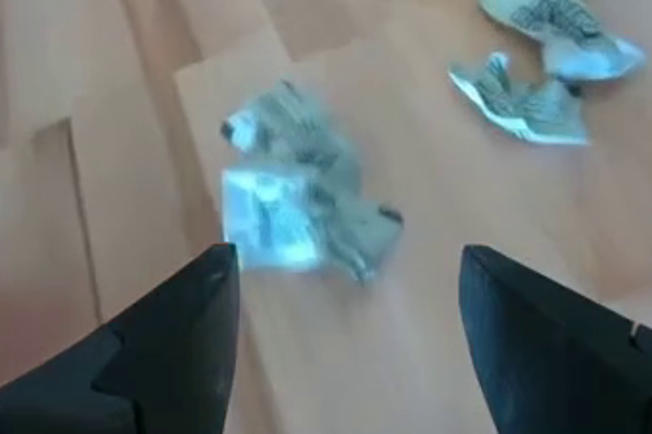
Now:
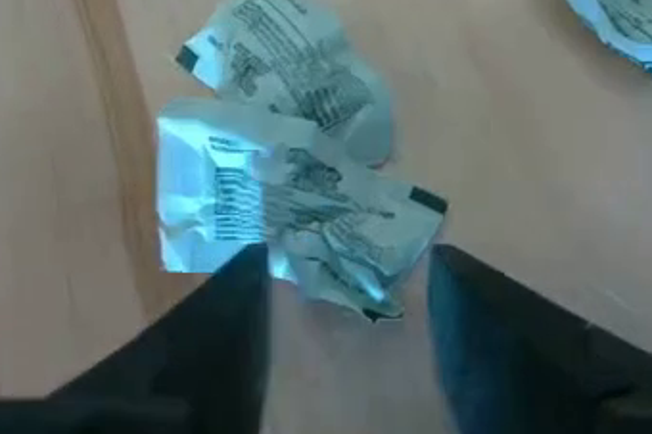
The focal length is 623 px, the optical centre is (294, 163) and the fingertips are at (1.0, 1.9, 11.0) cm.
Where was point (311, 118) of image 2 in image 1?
[313, 165]
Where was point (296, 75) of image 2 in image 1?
[295, 139]
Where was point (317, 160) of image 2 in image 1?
[321, 190]
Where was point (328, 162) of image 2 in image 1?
[328, 191]
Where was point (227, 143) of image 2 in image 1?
[266, 183]
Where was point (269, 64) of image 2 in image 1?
[279, 133]
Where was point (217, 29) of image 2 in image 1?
[247, 111]
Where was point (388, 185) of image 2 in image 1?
[363, 204]
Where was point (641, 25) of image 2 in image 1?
[505, 107]
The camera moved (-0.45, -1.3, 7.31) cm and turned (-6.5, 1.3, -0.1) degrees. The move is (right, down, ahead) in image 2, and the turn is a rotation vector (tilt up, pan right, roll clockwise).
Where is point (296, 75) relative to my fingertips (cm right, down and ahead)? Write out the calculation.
In image 1: (295, 139)
Lens distortion: small
Corrected for the turn = (295, 139) rotated by (6.5, -1.3, 0.1) degrees = (281, 68)
Parallax in x = 281 - 296 = -15 px
Pixels from centre = 281 - 294 = -13 px
Depth = (focal length * move right - pixels from centre * move ahead) / parallax = (623 * (-0.45) - (-13) * 7.31) / (-15) = (-280.35 - (-95.03)) / (-15) = -185.32 / (-15) = 12.4 cm
Right of the camera = (x - centre x) * depth / focal length = (296 - 294) * 12.4 / 623 = 0.0 cm
Down from the camera = (y - centre y) * depth / focal length = (75 - 163) * 12.4 / 623 = -1.8 cm
Offset = (right, down, depth) - fingertips = (0.0, -1.8, 12.4) - (1.0, 1.9, 11.0) = (-1.0, -3.7, 1.4) cm
Between the fingers? no
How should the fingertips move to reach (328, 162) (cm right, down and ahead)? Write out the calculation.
In image 1: (328, 191)
Lens distortion: small
Corrected for the turn = (328, 191) rotated by (6.5, -1.3, 0.1) degrees = (314, 120)
Parallax in y = 120 - 162 = -42 px
Pixels from centre = 120 - 163 = -43 px
Depth = (focal length * move down - pixels from centre * move ahead) / parallax = (623 * (-1.3) - (-43) * 7.31) / (-42) = (-809.9 - (-314.33)) / (-42) = -495.57 / (-42) = 11.8 cm
Right of the camera = (x - centre x) * depth / focal length = (328 - 294) * 11.8 / 623 = 0.6 cm
Down from the camera = (y - centre y) * depth / focal length = (162 - 163) * 11.8 / 623 = 0.0 cm
Offset = (right, down, depth) - fingertips = (0.6, 0.0, 11.8) - (1.0, 1.9, 11.0) = (-0.4, -1.9, 0.8) cm
Between the fingers? maybe
